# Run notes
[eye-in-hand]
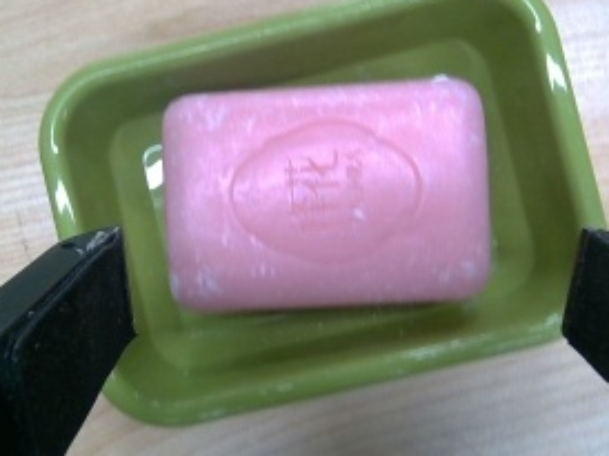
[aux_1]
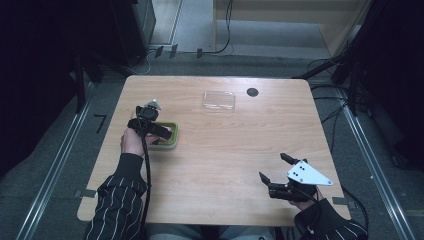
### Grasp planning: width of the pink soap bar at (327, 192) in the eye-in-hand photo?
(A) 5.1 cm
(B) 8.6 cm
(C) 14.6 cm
A

